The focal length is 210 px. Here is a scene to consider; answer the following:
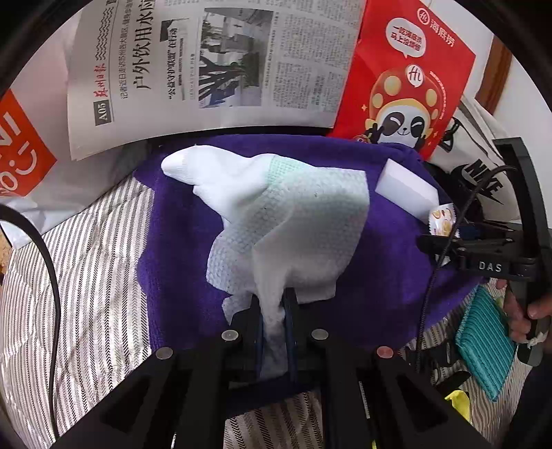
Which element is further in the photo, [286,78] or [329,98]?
[329,98]

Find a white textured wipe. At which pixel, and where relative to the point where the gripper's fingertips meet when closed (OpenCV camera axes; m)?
[304,221], offset (0.016, -0.044, -0.023)

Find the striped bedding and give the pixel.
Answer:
(86, 276)

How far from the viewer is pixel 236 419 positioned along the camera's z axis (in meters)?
0.09

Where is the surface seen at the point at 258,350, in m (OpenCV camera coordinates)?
(-0.005, 0.041, 0.072)

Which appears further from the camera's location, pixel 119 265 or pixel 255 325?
pixel 119 265

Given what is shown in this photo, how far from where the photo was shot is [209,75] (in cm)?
13.7

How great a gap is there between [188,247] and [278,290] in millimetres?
73

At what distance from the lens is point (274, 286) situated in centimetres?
10.2

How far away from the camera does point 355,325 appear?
0.432 ft

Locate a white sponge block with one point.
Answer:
(407, 190)

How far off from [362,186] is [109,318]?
0.18m

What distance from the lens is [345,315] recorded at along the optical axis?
0.444ft

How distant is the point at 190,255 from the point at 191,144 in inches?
4.15

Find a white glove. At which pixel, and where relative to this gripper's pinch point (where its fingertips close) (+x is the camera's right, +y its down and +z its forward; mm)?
(210, 173), offset (-37, -75, -11)

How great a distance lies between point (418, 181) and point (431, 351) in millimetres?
190

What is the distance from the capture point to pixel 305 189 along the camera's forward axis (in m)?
0.11

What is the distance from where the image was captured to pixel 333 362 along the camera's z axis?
0.06 metres

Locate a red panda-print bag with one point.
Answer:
[407,79]

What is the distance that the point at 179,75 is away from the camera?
125mm

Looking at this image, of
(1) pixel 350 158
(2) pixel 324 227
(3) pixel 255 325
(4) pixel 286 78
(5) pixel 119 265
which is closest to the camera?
(3) pixel 255 325

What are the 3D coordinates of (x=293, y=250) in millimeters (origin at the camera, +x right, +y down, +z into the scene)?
(11, 6, 110)

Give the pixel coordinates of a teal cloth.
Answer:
[483,342]
